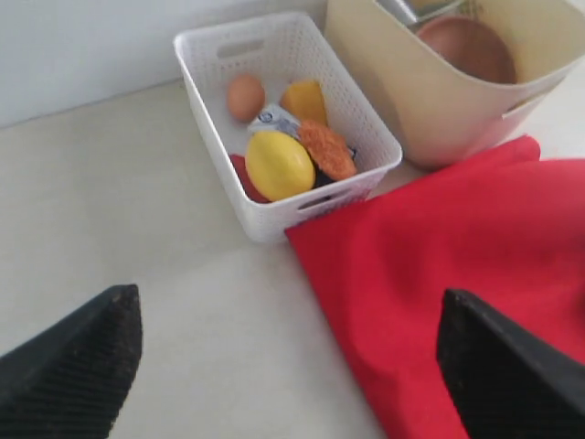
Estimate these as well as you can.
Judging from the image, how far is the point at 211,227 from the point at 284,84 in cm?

20.3 cm.

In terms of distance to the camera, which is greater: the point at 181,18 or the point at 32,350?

The point at 181,18.

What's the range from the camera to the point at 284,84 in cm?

53.1 cm.

